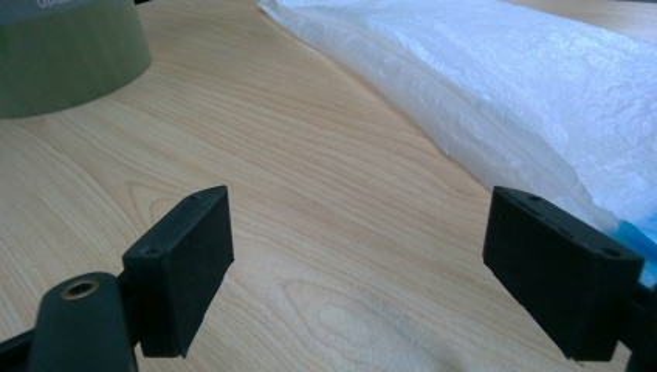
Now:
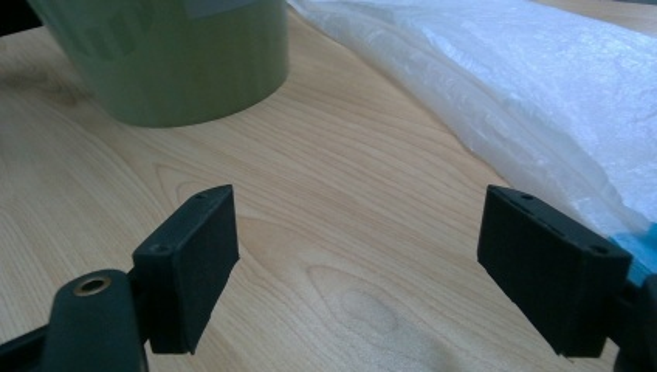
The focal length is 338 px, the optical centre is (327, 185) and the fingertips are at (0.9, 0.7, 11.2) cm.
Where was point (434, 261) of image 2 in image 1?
[411, 269]
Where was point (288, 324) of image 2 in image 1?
[265, 344]
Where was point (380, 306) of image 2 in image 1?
[357, 319]
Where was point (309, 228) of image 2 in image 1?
[285, 242]
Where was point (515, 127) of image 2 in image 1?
[488, 129]
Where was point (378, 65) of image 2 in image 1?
[354, 71]
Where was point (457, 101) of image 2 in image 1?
[431, 104]
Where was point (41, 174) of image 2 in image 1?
[7, 197]
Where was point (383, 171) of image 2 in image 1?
[359, 178]
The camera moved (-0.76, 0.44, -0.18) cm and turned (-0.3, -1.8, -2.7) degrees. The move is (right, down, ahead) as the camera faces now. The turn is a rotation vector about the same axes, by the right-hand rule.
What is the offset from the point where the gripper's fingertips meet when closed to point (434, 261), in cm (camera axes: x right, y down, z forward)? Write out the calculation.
In image 1: (411, 269)
Lens distortion: small
Corrected for the turn = (411, 269) rotated by (0.3, 1.8, 2.7) degrees = (418, 272)
Disparity in x = 418 - 434 = -16 px
Pixels from centre = 418 - 327 = 91 px
Depth = (focal length · move right - pixels from centre · move ahead) / disparity = (338 · (-0.76) - 91 · (-0.18)) / (-16) = (-256.88 - (-16.38)) / (-16) = -240.5 / (-16) = 15.0 cm
Right of the camera = (x - centre x) · depth / focal length = (434 - 327) · 15.0 / 338 = 4.7 cm
Down from the camera = (y - centre y) · depth / focal length = (261 - 185) · 15.0 / 338 = 3.4 cm
From the fingertips = (right, down, depth) - fingertips = (4.7, 3.4, 15.0) - (0.9, 0.7, 11.2) = (3.8, 2.7, 3.8) cm
Between the fingers? no
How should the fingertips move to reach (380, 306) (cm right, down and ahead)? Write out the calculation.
In image 1: (357, 319)
Lens distortion: small
Corrected for the turn = (357, 319) rotated by (0.3, 1.8, 2.7) degrees = (361, 319)
Disparity in x = 361 - 380 = -19 px
Pixels from centre = 361 - 327 = 34 px
Depth = (focal length · move right - pixels from centre · move ahead) / disparity = (338 · (-0.76) - 34 · (-0.18)) / (-19) = (-256.88 - (-6.12)) / (-19) = -250.76 / (-19) = 13.2 cm
Right of the camera = (x - centre x) · depth / focal length = (380 - 327) · 13.2 / 338 = 2.1 cm
Down from the camera = (y - centre y) · depth / focal length = (306 - 185) · 13.2 / 338 = 4.7 cm
From the fingertips = (right, down, depth) - fingertips = (2.1, 4.7, 13.2) - (0.9, 0.7, 11.2) = (1.2, 4.0, 2.0) cm
Between the fingers? no
